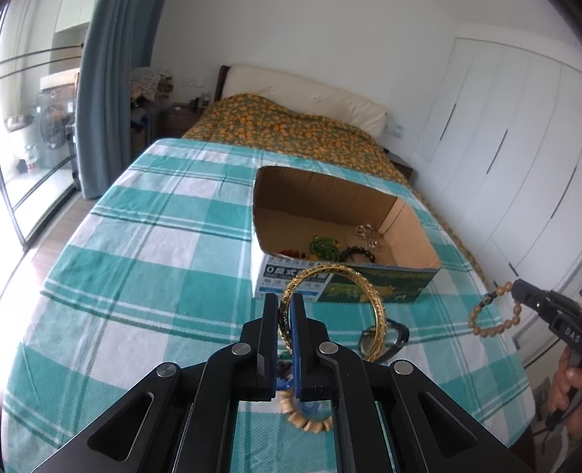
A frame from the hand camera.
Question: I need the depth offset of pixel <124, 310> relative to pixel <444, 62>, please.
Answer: -1664 millimetres

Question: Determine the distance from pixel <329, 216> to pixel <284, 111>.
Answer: 1852 millimetres

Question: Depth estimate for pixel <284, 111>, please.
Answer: 1968 millimetres

